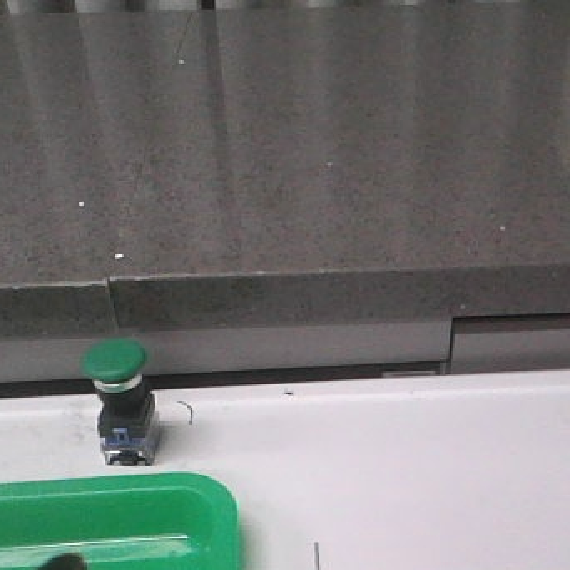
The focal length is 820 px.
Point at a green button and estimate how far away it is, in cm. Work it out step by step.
Location: (116, 360)
Endpoints: (82, 361), (144, 361)
Size in pixels = 144 − 82 = 62 px
True size ≈ 3.7 cm
Depth = focal length × true size ÷ size in pixels = 820 × 3.7 ÷ 62 = 48.9 cm
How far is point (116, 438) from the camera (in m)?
0.51
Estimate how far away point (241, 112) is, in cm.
75.3
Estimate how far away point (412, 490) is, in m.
0.51
